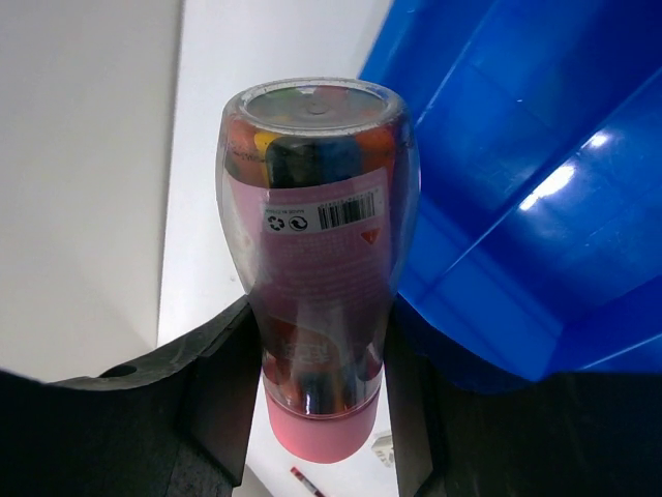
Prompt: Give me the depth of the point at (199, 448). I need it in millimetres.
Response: about 77 mm

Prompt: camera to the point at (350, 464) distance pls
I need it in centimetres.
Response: about 57.9 cm

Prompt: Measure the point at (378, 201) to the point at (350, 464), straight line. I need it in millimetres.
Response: about 585 mm

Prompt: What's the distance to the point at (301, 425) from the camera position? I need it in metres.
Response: about 0.132 m

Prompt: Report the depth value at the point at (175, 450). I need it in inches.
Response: about 2.6 in

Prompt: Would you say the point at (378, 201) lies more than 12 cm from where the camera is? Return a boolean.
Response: false

